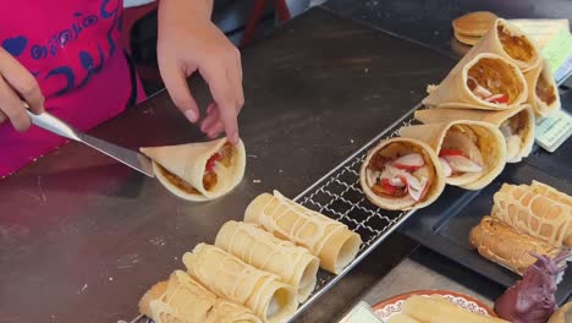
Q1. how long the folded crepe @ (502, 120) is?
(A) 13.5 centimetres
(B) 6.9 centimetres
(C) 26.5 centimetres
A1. A

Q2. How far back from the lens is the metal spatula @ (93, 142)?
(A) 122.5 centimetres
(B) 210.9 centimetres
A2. A

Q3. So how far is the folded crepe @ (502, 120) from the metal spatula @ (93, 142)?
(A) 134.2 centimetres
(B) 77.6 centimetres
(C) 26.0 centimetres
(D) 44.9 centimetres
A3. D

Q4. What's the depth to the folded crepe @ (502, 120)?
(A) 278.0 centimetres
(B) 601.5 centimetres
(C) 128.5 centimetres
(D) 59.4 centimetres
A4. C

